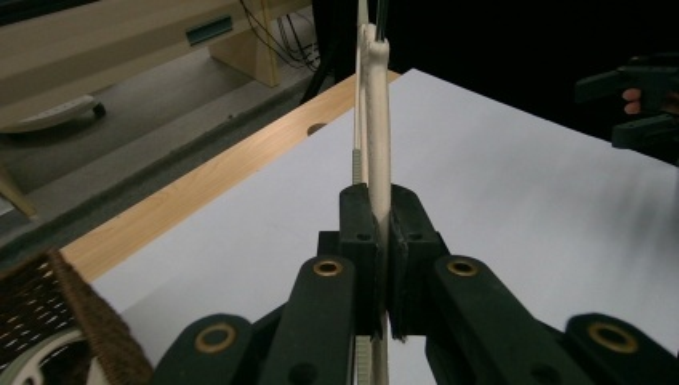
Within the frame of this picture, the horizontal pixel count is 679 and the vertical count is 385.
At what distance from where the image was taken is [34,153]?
4.801 feet

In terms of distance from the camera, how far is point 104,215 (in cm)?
125.4

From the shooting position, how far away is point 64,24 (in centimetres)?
107.4

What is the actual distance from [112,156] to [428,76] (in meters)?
1.36

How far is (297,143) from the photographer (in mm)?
574

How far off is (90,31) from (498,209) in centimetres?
134.5

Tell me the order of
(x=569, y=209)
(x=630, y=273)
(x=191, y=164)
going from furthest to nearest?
(x=191, y=164) > (x=569, y=209) > (x=630, y=273)

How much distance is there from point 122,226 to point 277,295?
0.25 metres

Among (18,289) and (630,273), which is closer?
(18,289)

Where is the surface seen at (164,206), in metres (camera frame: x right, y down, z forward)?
(-0.245, 0.019, 0.483)

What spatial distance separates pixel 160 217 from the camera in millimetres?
469

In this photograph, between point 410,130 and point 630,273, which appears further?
point 410,130

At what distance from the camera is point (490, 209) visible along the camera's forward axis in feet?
1.46

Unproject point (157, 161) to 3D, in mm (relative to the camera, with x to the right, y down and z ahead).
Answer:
(-745, -128, 1415)

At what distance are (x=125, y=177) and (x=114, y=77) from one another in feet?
1.22

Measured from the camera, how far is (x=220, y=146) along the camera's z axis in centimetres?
149.6

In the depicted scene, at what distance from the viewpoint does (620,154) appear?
509 millimetres
